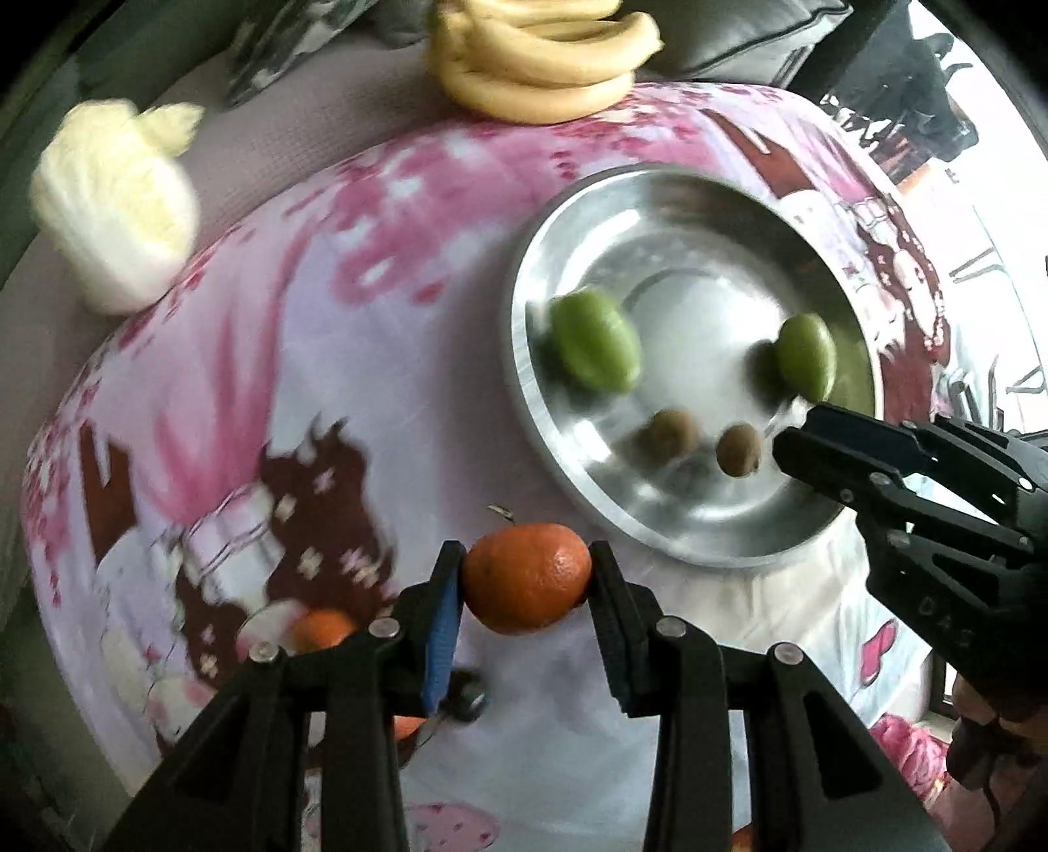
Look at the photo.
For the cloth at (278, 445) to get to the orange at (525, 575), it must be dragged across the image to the right.
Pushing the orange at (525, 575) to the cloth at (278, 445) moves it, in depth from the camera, farther
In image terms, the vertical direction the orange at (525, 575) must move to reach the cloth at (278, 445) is up.
